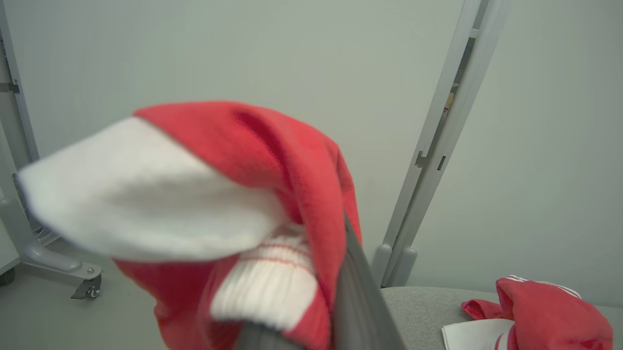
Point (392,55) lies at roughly 0.489 m from the camera.
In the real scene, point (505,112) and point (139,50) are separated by 0.796 m, point to point.
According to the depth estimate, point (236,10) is 0.482 m from the camera.
